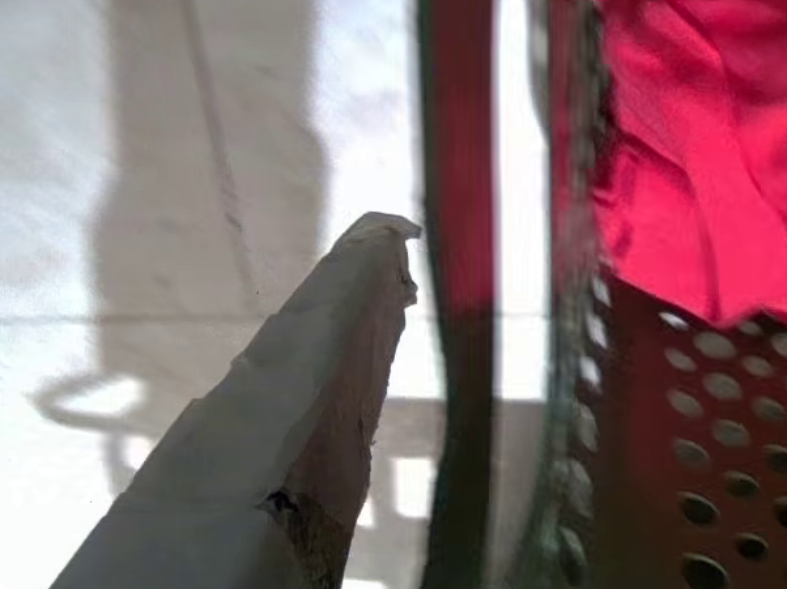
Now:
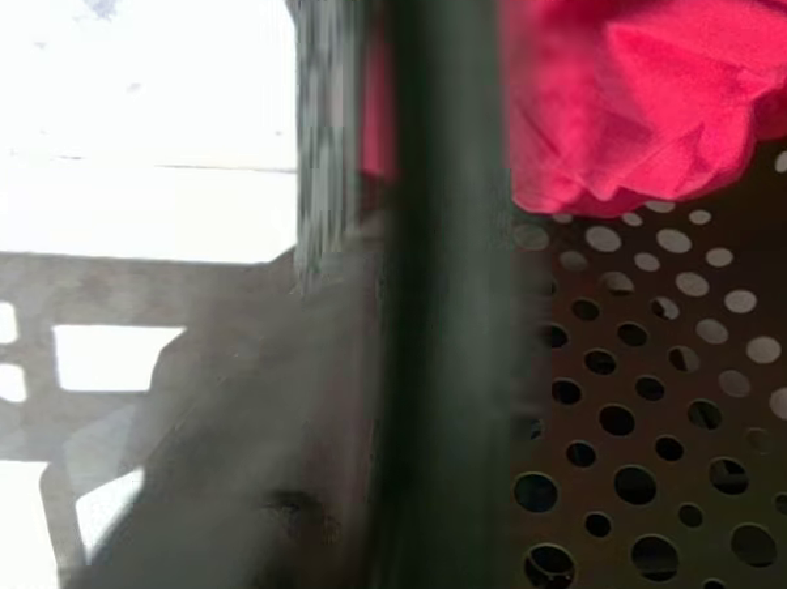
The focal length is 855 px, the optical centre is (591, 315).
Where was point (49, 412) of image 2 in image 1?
[390, 538]
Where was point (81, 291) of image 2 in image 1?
[418, 430]
